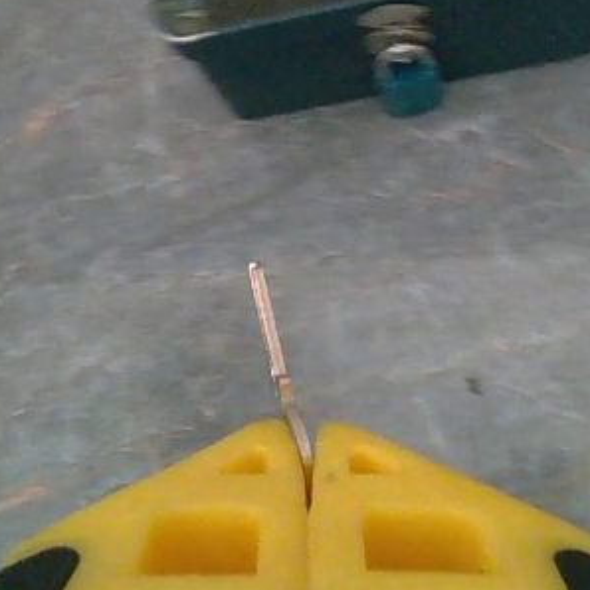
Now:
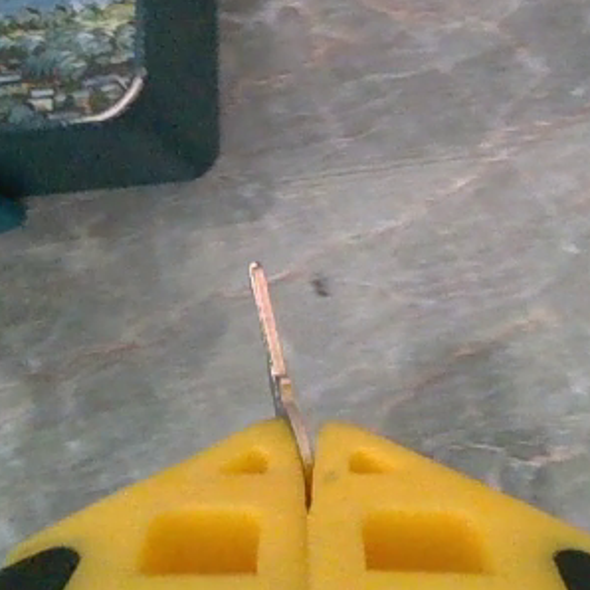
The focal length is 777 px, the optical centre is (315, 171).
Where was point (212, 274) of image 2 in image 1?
[379, 359]
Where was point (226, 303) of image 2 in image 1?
[389, 388]
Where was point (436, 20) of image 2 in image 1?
out of view
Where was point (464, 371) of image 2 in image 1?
out of view
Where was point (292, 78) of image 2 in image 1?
[468, 194]
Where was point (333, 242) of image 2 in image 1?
[492, 347]
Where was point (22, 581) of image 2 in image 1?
on the gripper
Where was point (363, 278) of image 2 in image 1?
[516, 384]
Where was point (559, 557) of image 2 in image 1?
on the gripper
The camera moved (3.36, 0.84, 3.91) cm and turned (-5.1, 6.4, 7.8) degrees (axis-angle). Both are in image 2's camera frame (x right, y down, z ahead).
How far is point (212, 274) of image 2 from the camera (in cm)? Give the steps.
Match in image 1: (379, 359)
Lens distortion: small
With the camera's turn undone = (379, 359) rotated by (5.1, -6.4, -7.8) degrees = (312, 282)
Disparity in x = 312 - 212 = 100 px
Pixels from centre = 312 - 315 = -3 px
Depth = (focal length * move right - pixels from centre * move ahead) / disparity = (777 * 3.36 - (-3) * 3.91) / 100 = (2610.72 - (-11.73)) / 100 = 2622.45 / 100 = 26.2 cm
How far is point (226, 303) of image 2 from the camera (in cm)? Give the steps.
Match in image 1: (389, 388)
Lens distortion: small
With the camera's turn undone = (389, 388) rotated by (5.1, -6.4, -7.8) degrees = (325, 308)
Disparity in x = 325 - 226 = 99 px
Pixels from centre = 325 - 315 = 10 px
Depth = (focal length * move right - pixels from centre * move ahead) / disparity = (777 * 3.36 - 10 * 3.91) / 99 = (2610.72 - 39.1) / 99 = 2571.62 / 99 = 26.0 cm
